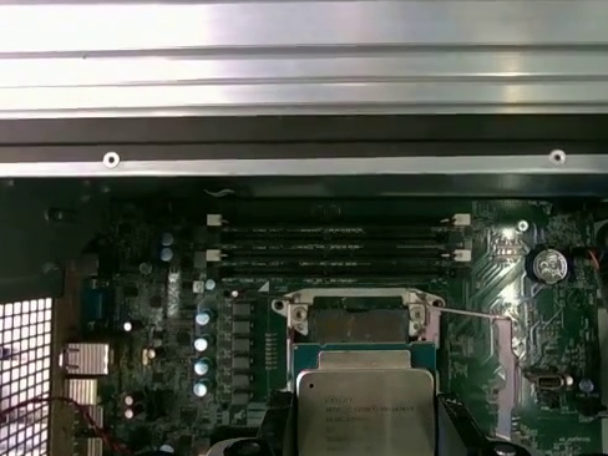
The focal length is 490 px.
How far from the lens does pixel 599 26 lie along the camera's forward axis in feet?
1.01

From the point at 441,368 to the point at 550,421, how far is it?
71 millimetres

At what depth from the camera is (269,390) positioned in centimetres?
29.5

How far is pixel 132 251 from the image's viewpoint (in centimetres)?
30.8

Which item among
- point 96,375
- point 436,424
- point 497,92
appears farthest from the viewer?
point 497,92

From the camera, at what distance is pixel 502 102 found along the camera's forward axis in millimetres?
313

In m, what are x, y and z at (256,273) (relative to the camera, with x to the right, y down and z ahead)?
(-0.028, 0.027, 0.300)

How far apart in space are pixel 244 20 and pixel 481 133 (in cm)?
23.5

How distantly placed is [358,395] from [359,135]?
0.08 metres

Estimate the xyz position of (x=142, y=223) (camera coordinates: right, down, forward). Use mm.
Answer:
(-98, -3, 309)

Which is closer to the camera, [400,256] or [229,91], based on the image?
[400,256]

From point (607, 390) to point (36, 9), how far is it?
1.478 feet

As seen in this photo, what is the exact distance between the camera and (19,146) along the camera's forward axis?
0.16 meters

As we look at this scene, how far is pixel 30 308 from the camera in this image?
0.859 ft

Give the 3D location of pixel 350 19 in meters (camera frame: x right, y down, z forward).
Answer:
(0.031, -0.140, 0.324)

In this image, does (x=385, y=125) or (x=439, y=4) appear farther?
(x=439, y=4)

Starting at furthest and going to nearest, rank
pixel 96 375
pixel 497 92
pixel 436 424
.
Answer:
pixel 497 92 > pixel 96 375 > pixel 436 424

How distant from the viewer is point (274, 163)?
0.15 meters

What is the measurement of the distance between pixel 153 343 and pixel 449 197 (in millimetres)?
198

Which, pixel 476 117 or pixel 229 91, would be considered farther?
pixel 229 91

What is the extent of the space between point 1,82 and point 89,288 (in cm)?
16.2

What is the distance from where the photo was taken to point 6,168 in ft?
0.52

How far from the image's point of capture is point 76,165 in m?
0.16
